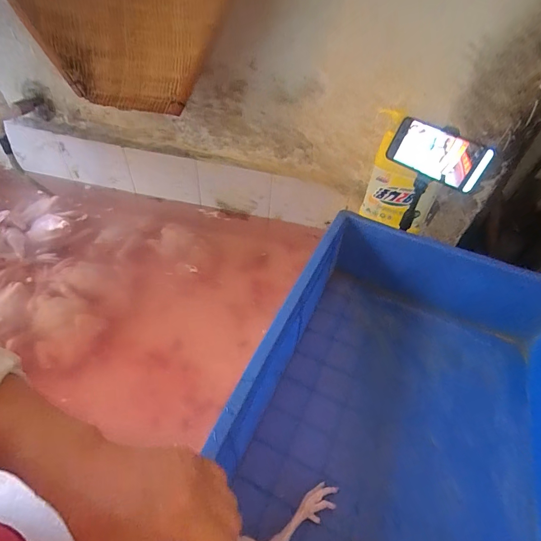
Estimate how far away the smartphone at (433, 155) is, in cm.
59.8
